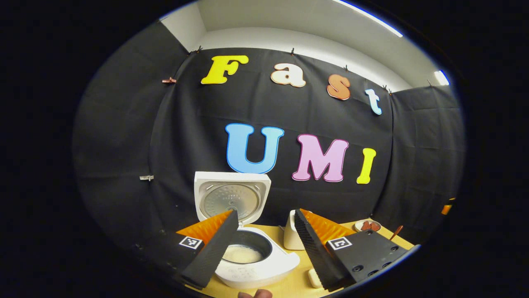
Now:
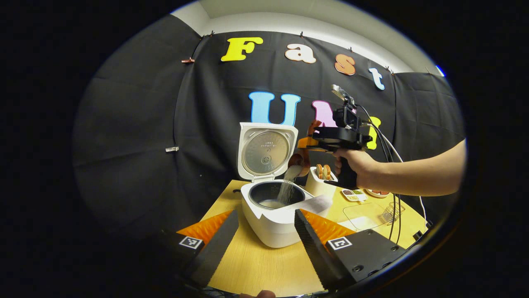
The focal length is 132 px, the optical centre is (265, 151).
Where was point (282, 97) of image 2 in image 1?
[263, 130]
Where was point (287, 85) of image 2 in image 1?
[270, 114]
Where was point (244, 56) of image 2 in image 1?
[225, 78]
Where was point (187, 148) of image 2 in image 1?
[162, 179]
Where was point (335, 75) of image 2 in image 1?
[326, 101]
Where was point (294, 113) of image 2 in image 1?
[275, 150]
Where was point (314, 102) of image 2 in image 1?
[300, 136]
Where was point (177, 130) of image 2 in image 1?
[152, 158]
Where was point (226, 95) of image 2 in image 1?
[202, 125]
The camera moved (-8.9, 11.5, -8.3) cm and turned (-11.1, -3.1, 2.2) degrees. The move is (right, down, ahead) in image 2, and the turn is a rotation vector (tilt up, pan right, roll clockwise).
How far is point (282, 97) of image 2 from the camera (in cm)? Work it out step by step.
In image 1: (263, 130)
Lens distortion: too large to triangulate
Estimated depth ≈ 76.1 cm
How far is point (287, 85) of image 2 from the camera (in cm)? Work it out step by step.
In image 1: (270, 114)
Lens distortion: too large to triangulate
Estimated depth ≈ 74.6 cm
